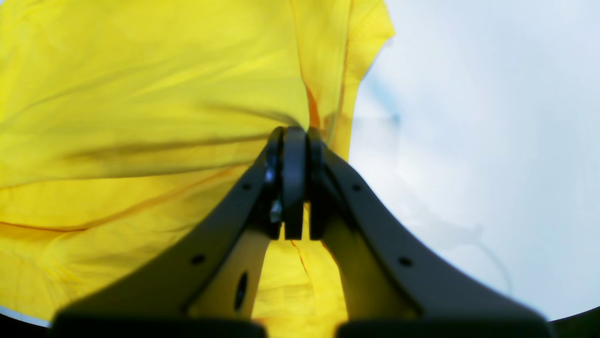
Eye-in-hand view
depth of the surface at (549, 279)
Use millimetres. Digits only.
190
depth of the surface at (386, 62)
Use millimetres. Digits only.
151
depth of the surface at (235, 129)
Use millimetres. Digits only.
158
depth of the surface at (103, 49)
Use millimetres. Digits only.
151
depth of the surface at (364, 125)
Use millimetres. Digits only.
165
